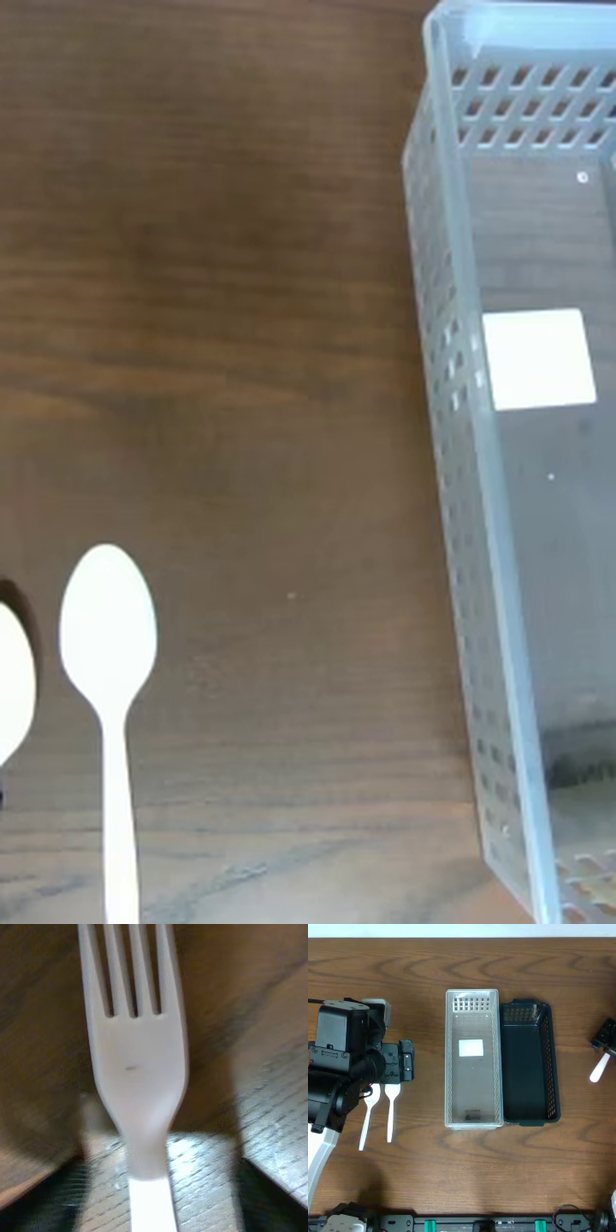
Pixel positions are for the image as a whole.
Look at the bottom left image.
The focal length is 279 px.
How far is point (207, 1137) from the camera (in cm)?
9.2
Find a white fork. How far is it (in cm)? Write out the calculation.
Location: (132, 1052)
Edges: (95, 1081), (188, 1071)
Span in pixels = √((188 − 95)² + (1081 − 1071)²) = 94 px
Physical span ≈ 2.8 cm
Distance = focal length × physical span / span in pixels = 279 × 2.8 / 94 = 8.3 cm
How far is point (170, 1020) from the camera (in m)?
0.076
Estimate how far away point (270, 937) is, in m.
0.069
